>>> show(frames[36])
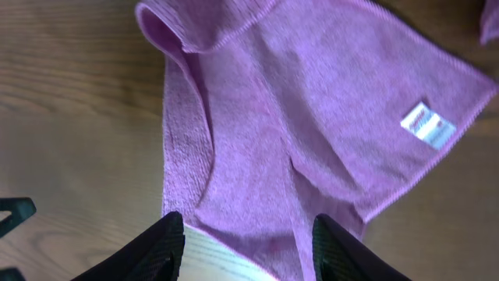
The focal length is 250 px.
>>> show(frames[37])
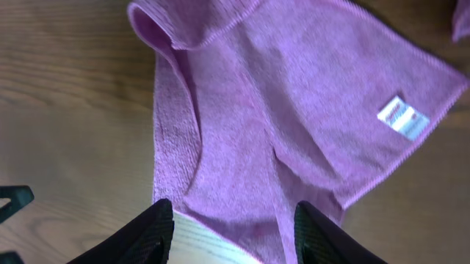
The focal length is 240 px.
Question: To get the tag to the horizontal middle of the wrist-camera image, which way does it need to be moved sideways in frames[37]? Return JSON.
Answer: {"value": "left"}

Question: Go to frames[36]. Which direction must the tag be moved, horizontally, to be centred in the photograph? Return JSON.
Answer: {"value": "left"}

